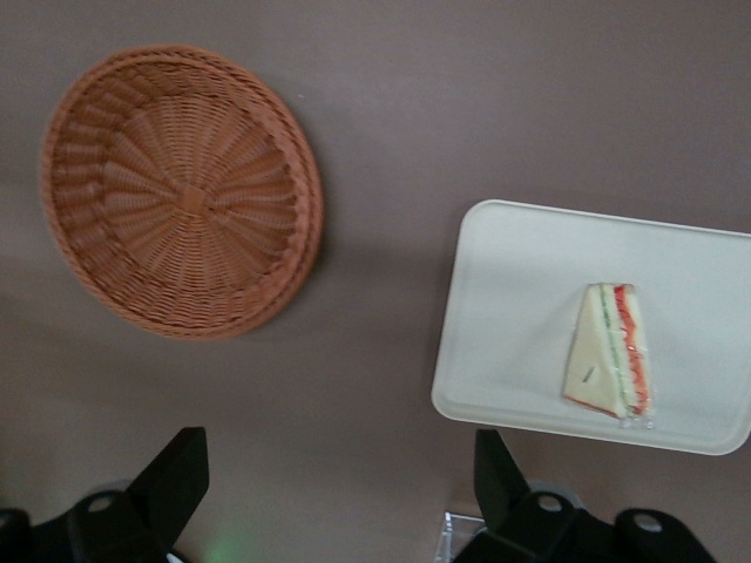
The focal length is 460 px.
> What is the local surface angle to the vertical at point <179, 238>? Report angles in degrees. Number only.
87
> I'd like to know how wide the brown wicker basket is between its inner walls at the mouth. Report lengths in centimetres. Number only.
27
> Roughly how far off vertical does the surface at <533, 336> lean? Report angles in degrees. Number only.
89
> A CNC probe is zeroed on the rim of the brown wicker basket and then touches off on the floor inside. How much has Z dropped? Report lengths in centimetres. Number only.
4
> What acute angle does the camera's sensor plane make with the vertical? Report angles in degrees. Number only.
75
